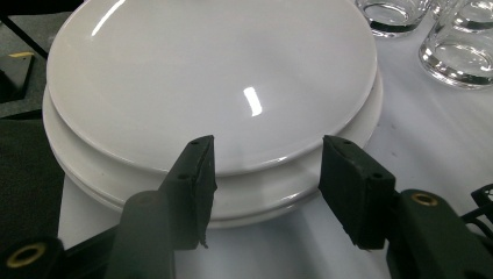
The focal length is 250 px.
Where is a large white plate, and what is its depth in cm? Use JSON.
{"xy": [249, 72], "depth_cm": 16.4}
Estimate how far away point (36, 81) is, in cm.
116.6
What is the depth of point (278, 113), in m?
0.133
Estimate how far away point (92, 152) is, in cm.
10.4
